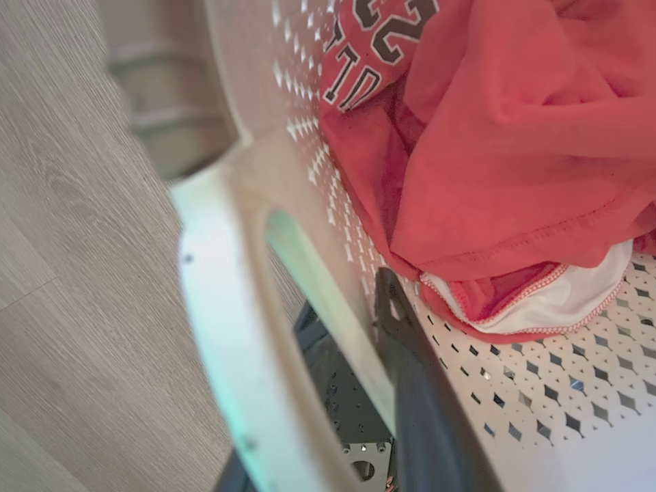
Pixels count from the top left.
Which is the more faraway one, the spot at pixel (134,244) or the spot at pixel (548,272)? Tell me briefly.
Farther: the spot at pixel (134,244)

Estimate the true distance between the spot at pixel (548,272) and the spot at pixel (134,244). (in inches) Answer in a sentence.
It's about 15.6 inches.

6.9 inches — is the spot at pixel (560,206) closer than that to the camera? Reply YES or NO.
YES

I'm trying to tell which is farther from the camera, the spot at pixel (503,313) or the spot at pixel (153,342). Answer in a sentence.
It's the spot at pixel (153,342).

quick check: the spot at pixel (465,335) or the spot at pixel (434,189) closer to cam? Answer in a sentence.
The spot at pixel (434,189) is the nearer one.

